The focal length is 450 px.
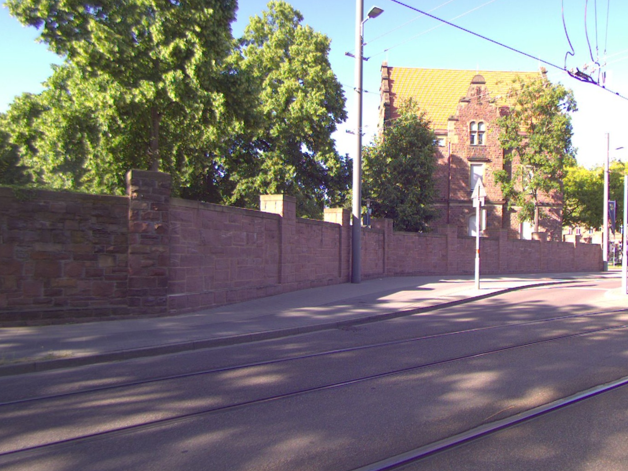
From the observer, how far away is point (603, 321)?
9350mm

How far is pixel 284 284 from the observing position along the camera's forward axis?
520 inches

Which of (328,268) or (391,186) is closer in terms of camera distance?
(328,268)

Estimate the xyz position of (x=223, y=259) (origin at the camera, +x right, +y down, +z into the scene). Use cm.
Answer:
(-211, 54, 1096)

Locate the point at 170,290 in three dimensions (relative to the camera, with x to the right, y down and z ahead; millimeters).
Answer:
(-2894, 1073, 9554)

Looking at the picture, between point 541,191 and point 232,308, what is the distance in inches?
1384

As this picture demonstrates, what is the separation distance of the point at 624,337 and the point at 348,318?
5145mm

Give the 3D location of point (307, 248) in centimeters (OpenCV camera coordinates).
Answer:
(-18, 40, 1467)

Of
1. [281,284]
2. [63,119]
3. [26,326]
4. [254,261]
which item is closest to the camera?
[26,326]

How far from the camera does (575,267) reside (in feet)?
105

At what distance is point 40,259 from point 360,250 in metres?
12.2

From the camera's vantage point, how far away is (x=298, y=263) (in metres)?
14.1

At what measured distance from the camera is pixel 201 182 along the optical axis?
37.2m

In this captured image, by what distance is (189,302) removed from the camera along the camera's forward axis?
9.86 meters

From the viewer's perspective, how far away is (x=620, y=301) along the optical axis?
12877mm

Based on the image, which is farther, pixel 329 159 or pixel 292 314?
pixel 329 159

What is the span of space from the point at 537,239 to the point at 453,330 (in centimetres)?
2418

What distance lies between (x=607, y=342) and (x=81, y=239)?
31.1 feet

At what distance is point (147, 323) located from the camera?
27.5 ft

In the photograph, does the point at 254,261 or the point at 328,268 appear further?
the point at 328,268

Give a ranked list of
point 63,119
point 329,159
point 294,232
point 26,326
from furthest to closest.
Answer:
1. point 329,159
2. point 63,119
3. point 294,232
4. point 26,326

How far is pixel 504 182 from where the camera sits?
124ft

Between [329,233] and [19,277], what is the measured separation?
9594 mm
